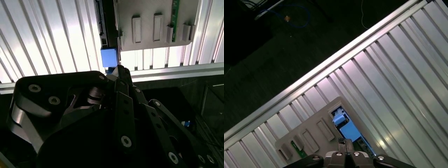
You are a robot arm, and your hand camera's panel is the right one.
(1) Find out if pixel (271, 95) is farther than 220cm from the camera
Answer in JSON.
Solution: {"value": false}
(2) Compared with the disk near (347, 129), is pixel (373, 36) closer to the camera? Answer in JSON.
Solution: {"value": false}
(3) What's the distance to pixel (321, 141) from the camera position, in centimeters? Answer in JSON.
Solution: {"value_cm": 34.1}
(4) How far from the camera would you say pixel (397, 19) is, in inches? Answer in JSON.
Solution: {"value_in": 14.6}
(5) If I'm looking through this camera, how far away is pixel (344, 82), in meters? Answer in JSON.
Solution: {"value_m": 0.360}
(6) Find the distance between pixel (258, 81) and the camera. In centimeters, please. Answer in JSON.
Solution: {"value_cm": 112.8}
